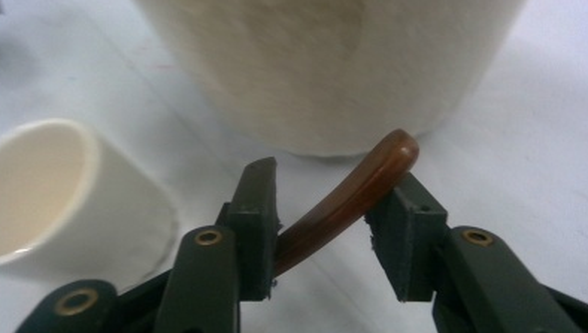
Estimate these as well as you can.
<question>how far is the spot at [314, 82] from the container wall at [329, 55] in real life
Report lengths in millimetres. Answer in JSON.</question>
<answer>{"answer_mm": 13}</answer>
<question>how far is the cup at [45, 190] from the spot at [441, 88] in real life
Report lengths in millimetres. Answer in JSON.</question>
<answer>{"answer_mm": 183}</answer>
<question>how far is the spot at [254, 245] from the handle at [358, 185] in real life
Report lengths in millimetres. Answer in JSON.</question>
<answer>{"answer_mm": 32}</answer>
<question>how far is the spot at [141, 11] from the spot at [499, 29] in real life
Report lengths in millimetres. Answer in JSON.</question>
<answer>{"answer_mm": 288}</answer>
